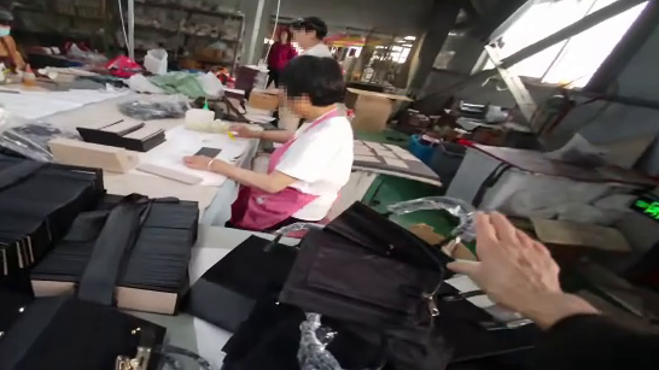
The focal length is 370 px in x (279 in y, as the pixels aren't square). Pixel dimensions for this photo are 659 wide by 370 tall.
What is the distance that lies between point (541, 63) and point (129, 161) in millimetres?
7032

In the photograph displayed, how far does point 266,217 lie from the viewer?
1.435 meters

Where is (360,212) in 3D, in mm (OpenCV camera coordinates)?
(50, 65, 692)

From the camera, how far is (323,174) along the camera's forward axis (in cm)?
131.7

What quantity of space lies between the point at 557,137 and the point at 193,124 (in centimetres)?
443.2

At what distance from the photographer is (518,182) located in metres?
3.252

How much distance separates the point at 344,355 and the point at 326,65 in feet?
3.567

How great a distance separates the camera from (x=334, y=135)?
51.58 inches

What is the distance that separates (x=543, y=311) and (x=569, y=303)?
3.1 centimetres

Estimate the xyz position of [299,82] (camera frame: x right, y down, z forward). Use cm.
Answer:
(-10.1, -41.9, 117.9)

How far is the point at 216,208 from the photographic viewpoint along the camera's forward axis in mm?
1065

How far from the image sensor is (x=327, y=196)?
142.6 cm

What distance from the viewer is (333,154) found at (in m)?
1.301

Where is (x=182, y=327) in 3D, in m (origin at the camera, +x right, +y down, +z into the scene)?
(-0.242, 0.314, 0.568)

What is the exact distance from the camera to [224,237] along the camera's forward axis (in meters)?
0.807

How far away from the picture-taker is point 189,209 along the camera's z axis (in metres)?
0.829

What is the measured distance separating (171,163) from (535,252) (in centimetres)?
113.4
